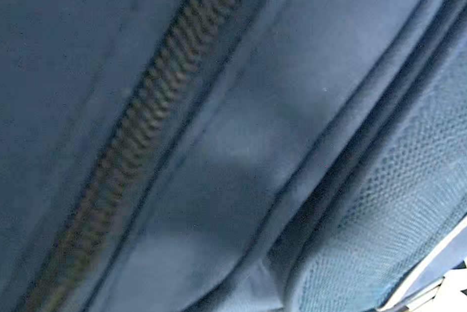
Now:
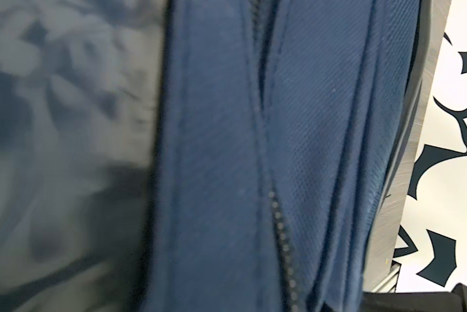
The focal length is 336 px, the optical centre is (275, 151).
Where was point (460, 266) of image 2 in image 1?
out of view
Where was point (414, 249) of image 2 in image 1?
[463, 266]
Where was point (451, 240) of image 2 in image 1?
out of view
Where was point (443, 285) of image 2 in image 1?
out of view
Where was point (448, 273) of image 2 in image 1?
out of view
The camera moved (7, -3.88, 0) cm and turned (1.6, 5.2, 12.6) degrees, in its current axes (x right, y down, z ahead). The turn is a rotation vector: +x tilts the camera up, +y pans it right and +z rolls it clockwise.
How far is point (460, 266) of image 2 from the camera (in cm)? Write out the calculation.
In image 1: out of view, so can't triangulate
Depth by eye ~ 68.4 cm
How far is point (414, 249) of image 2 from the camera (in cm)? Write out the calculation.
In image 1: (463, 266)
Lens distortion: small, but non-square pixels can throw off triangulation
Depth by eye ~ 73.7 cm
